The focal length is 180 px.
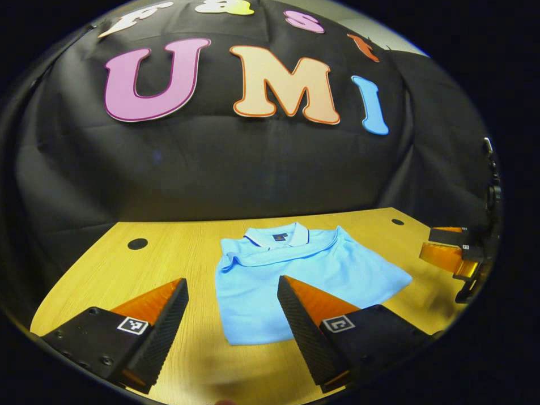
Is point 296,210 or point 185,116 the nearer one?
point 185,116

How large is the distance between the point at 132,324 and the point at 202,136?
17.84 inches

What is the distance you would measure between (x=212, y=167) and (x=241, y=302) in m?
0.366

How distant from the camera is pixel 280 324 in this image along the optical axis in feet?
0.649

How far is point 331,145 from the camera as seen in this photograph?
0.519 metres

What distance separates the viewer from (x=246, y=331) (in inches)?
7.11

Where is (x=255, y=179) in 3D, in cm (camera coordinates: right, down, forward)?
(-3.9, -7.3, 49.4)

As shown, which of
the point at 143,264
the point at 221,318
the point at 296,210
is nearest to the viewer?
the point at 221,318

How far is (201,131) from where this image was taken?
399mm

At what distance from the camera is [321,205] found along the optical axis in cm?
59.8

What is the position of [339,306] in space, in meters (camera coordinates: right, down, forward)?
(0.048, 0.072, 0.091)

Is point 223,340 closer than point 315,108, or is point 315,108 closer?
point 223,340

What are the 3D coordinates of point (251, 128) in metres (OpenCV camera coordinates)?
(-0.041, -0.218, 0.433)

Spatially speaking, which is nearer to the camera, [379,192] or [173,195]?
[173,195]

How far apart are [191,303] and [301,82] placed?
639 mm

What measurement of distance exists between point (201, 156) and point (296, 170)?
26.9 cm

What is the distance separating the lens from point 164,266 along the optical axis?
290 millimetres

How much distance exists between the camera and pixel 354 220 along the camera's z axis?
572mm

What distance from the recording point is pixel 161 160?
15.58 inches

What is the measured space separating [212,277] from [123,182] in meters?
0.386

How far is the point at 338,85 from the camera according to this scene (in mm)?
450

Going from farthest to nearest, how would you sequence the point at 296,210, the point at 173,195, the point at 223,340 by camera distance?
the point at 296,210 > the point at 173,195 > the point at 223,340

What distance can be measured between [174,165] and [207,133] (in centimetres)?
12.6
